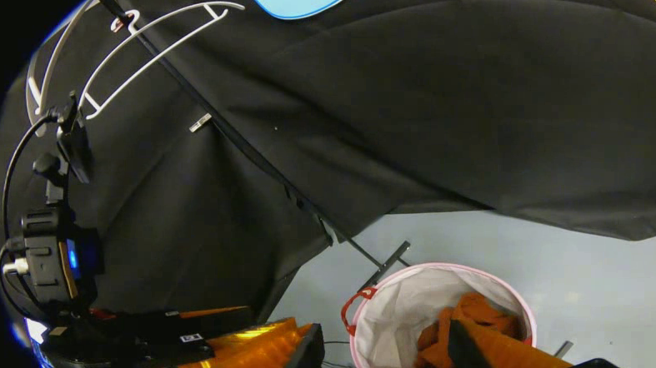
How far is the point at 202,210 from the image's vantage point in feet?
3.368

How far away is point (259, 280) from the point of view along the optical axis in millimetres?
1306

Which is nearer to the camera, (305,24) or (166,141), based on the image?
(305,24)

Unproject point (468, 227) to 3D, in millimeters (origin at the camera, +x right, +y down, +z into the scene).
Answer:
(571, 198, 968)

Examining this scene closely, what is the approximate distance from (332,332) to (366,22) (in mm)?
1184

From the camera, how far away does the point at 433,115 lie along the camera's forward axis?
0.617 meters

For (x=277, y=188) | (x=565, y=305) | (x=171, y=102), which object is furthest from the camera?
(x=277, y=188)

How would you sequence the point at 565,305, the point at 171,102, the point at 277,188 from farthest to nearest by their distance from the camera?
1. the point at 277,188
2. the point at 171,102
3. the point at 565,305

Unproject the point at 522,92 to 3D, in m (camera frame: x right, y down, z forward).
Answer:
(0.400, -0.245, 0.430)

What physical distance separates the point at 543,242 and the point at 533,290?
0.693 feet

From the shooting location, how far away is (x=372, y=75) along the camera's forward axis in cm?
59.2

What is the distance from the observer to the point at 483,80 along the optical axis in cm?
46.2

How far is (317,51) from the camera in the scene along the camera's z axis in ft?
1.918

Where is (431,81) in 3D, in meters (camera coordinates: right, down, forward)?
(0.221, -0.274, 0.534)

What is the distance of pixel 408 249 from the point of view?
1088 millimetres

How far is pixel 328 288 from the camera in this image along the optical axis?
1.158m

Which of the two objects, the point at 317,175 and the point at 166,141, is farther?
the point at 317,175

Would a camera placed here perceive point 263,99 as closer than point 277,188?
Yes

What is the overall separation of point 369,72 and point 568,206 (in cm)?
78.6

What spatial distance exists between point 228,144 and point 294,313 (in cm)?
93.5

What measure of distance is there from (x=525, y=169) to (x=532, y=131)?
0.528 feet

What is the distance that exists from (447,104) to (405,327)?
675mm

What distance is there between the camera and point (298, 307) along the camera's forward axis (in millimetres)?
1181
